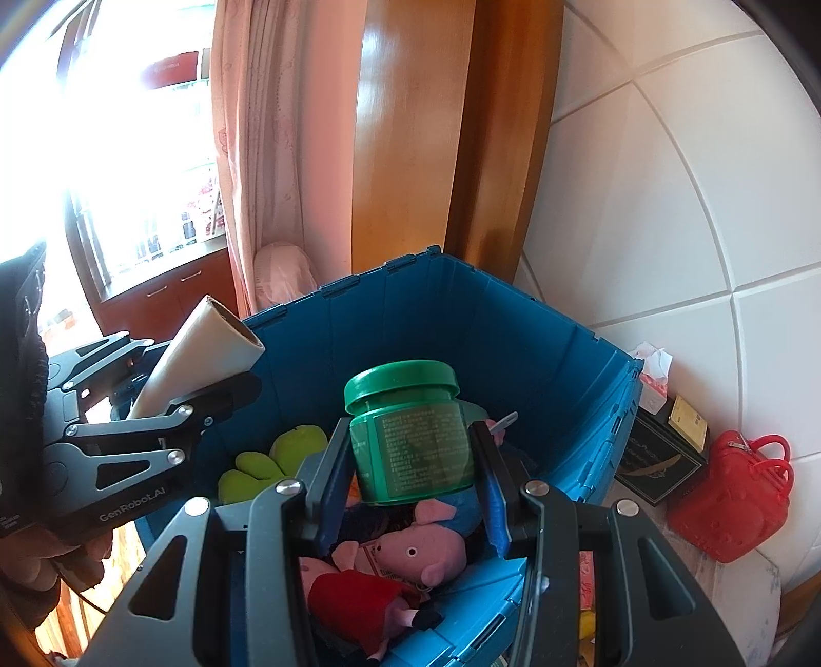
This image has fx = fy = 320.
Grasp planning: width of the green jar?
=> To grasp the green jar, the gripper must open about 37mm.
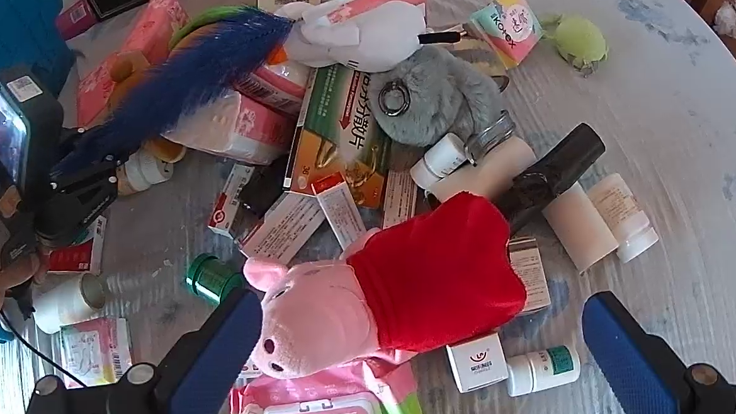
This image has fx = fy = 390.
Grasp planning: width of the grey plush at (452, 96)?
=> To grasp the grey plush at (452, 96), the gripper must open about 100mm.
